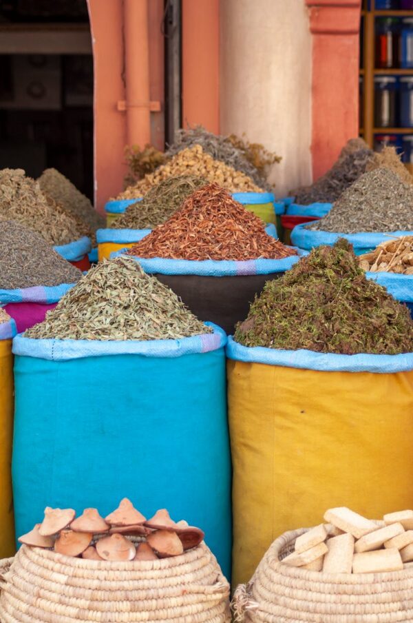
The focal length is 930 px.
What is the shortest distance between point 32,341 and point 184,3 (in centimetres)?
335

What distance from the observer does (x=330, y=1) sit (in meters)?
4.95

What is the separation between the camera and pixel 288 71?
491 cm

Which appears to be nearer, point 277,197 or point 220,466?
point 220,466

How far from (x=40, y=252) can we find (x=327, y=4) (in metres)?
2.82

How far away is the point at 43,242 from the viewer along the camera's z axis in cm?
299

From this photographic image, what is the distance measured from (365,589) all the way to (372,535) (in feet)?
0.43

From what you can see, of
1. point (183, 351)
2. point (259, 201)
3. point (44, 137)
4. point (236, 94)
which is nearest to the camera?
point (183, 351)

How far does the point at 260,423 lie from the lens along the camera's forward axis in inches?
87.4

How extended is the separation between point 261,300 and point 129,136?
9.05 ft

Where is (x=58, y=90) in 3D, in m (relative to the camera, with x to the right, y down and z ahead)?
(-1.40, -2.09, 8.80)

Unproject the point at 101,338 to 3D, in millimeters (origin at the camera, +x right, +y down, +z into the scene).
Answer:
(-241, 62, 2135)

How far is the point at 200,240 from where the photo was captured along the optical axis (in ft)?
8.74

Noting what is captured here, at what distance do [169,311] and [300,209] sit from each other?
2215 millimetres

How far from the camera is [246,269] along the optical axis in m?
2.60

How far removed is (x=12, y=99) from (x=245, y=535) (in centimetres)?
720

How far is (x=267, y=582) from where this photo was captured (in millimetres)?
1786

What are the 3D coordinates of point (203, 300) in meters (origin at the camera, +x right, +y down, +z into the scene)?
(-0.01, -0.03, 2.60)

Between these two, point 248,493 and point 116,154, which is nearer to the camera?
point 248,493

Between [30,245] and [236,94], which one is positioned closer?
[30,245]

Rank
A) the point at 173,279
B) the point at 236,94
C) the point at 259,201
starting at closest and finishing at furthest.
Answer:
1. the point at 173,279
2. the point at 259,201
3. the point at 236,94

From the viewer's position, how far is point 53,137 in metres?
9.33

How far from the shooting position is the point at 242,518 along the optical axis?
7.54ft
